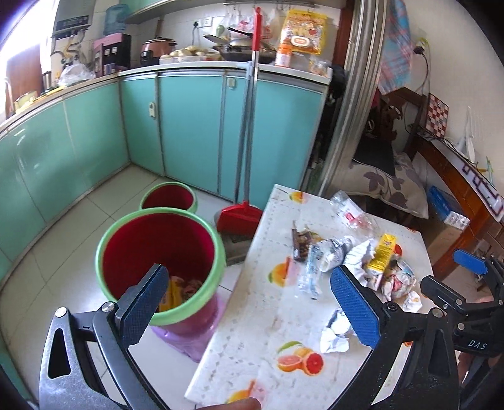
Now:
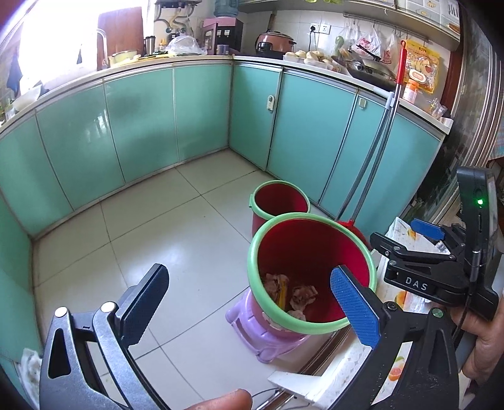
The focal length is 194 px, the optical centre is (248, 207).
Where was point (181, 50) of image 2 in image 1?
[70, 80]
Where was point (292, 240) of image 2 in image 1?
[151, 237]
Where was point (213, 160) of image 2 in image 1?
[118, 179]
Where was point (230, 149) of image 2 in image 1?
[133, 164]
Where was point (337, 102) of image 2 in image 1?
[208, 90]
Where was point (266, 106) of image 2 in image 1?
[149, 113]
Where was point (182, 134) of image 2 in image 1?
[84, 162]
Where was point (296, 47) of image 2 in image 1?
[177, 47]
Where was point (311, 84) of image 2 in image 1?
[183, 80]
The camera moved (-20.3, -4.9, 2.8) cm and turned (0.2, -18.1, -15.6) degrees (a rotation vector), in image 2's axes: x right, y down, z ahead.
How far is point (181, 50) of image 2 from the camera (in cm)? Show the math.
Same point in image 1: (70, 80)
Lens distortion: too large to triangulate
Depth by eye ~ 85.6 cm
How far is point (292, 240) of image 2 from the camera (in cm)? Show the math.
Same point in image 1: (151, 237)
Lens distortion: too large to triangulate
Depth by eye ~ 43.2 cm
